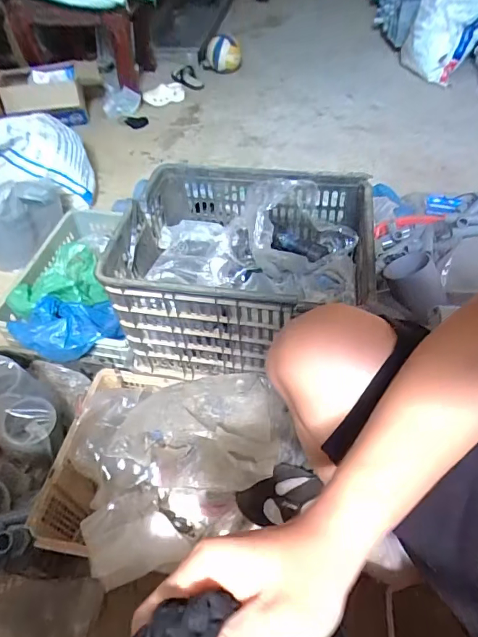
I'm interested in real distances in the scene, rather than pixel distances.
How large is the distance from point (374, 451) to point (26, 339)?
873mm

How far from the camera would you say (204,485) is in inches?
26.63

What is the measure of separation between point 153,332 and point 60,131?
4.324ft

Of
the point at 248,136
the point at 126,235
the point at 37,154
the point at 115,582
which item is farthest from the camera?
the point at 248,136

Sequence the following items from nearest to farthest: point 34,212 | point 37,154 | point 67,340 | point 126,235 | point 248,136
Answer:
point 126,235 < point 67,340 < point 34,212 < point 37,154 < point 248,136

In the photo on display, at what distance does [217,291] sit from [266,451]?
0.263 m

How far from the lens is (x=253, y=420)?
72.5 cm

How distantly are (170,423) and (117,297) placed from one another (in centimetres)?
22.8

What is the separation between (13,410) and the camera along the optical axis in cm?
85.9

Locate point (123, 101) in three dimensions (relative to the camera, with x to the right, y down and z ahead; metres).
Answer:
(-0.652, -1.228, 2.452)

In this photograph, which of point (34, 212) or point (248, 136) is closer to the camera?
point (34, 212)

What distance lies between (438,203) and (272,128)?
929mm

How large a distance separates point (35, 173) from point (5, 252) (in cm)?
34.7

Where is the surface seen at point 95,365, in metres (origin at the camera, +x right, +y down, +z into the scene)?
(-0.350, 0.115, 1.057)

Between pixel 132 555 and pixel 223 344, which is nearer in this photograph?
pixel 132 555

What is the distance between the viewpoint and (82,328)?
3.136 ft

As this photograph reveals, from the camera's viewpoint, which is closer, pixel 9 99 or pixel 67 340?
pixel 67 340

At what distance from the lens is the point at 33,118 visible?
1.729 metres

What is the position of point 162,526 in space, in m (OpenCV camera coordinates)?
(-0.128, 0.347, 0.721)

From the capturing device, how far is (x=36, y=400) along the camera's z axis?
2.910 ft

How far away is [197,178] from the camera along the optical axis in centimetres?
90.4

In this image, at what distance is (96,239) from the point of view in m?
1.299

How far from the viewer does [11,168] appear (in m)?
1.583
